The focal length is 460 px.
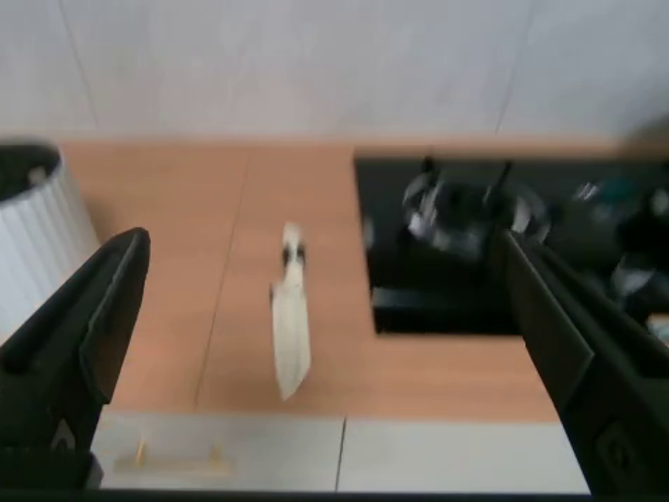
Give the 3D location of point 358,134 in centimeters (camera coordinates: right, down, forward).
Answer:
(4.5, -22.7, 89.4)

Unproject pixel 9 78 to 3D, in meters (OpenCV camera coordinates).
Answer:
(-0.611, -0.324, 0.788)

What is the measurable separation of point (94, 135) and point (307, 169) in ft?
1.488

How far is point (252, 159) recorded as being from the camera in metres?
0.815

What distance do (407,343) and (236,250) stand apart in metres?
0.267

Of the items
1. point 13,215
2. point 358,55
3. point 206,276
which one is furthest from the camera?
point 358,55

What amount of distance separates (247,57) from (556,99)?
0.570m

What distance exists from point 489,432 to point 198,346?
1.094 ft

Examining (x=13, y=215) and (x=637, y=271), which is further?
(x=637, y=271)

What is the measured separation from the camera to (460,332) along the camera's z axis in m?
0.550

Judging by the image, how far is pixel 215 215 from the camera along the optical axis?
2.265ft

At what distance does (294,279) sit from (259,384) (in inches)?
5.70

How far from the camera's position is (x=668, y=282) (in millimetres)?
627

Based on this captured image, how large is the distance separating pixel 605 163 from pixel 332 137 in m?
0.483

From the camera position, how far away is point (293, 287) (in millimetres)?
566

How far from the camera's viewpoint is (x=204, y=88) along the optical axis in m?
0.814

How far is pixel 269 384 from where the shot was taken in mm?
482

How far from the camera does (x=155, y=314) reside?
0.541m

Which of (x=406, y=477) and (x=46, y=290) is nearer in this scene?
(x=46, y=290)

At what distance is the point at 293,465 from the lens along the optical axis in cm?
56.8

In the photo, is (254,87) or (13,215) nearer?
(13,215)

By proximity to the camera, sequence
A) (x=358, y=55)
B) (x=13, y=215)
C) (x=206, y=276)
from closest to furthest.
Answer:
(x=13, y=215)
(x=206, y=276)
(x=358, y=55)

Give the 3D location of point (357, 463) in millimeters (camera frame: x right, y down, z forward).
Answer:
(28, 266, 572)
